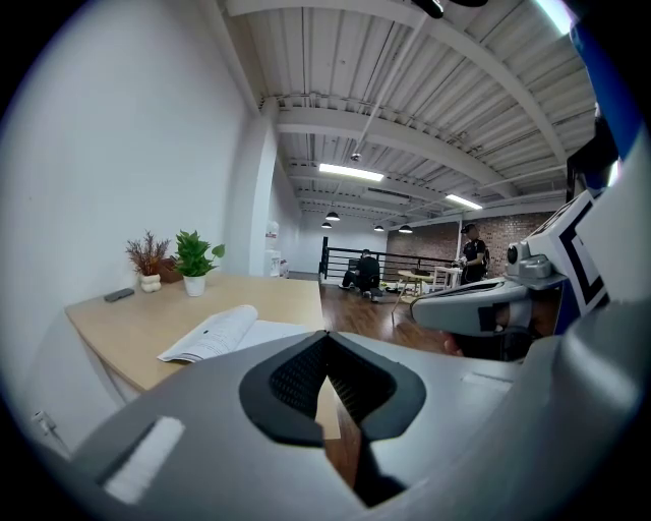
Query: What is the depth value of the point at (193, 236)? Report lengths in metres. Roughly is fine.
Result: About 0.55 metres from the camera.
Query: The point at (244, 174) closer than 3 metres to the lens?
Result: yes
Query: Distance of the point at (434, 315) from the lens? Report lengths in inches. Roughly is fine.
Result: The camera is 5 inches from the point at (434, 315).
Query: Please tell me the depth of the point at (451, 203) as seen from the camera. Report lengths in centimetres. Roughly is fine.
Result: Somewhere near 378 centimetres.
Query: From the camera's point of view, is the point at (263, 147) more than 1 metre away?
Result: yes
